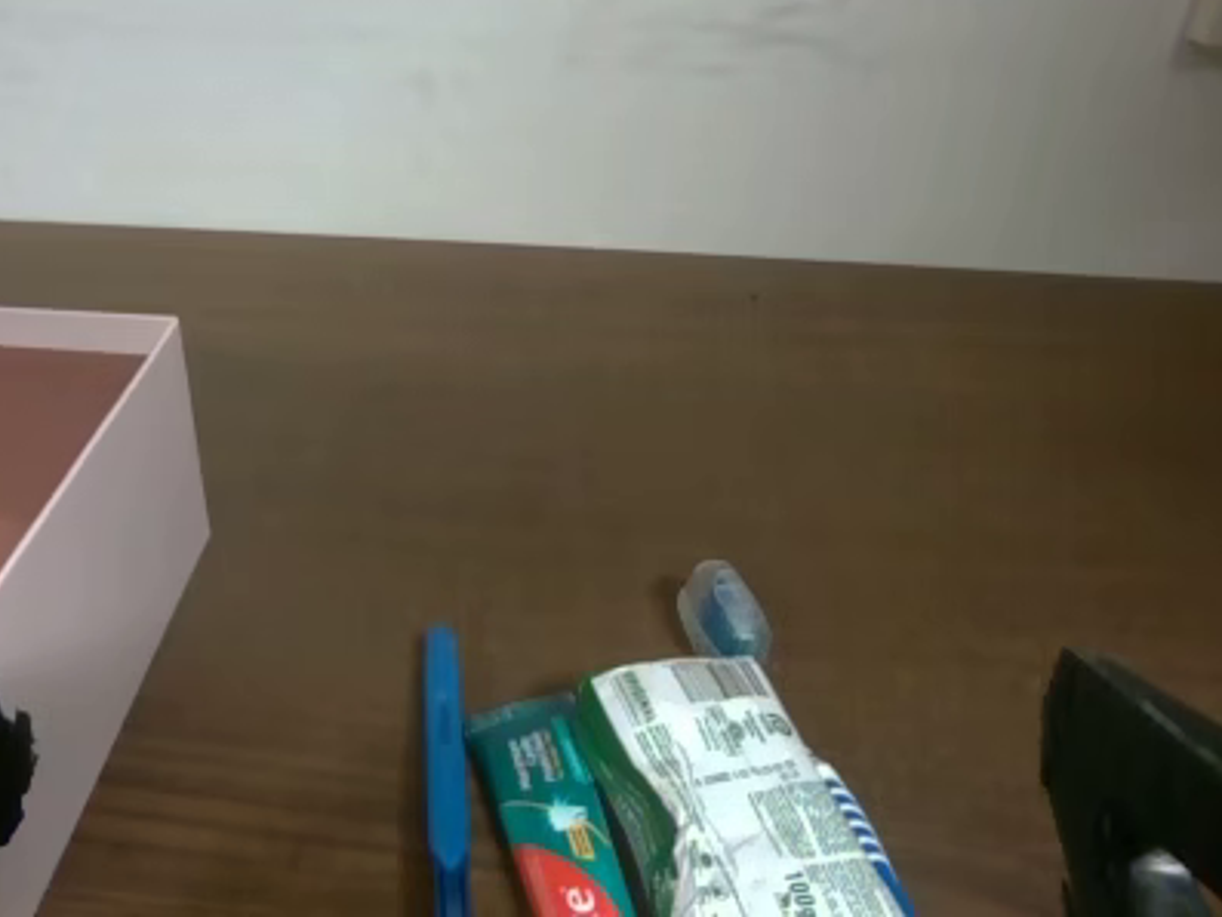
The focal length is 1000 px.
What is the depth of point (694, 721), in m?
0.27
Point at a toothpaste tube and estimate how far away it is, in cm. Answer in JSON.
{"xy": [534, 773], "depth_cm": 27.2}
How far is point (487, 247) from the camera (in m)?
0.62
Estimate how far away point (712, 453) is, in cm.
43.2
